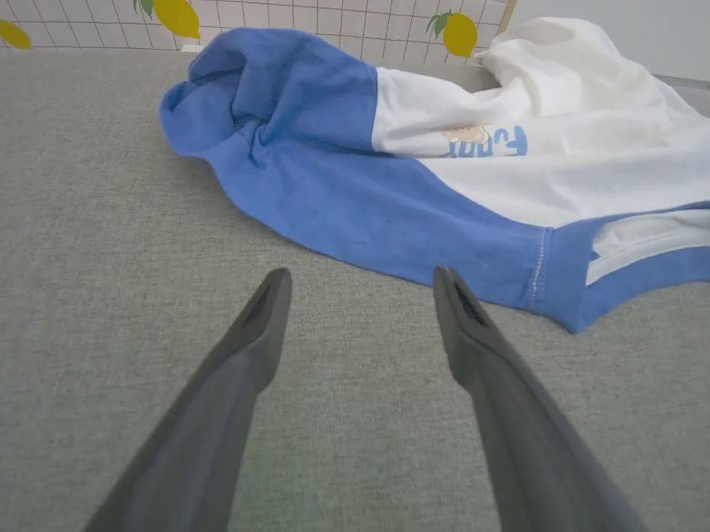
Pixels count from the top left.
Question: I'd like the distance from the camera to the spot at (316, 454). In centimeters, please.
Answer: 13 cm

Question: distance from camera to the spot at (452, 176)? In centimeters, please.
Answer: 20 cm

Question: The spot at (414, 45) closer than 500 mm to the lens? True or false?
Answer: false

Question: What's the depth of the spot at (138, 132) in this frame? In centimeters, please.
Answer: 22 cm

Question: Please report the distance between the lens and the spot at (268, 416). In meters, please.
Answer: 0.14 m

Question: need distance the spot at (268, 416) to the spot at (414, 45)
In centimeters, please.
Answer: 86 cm

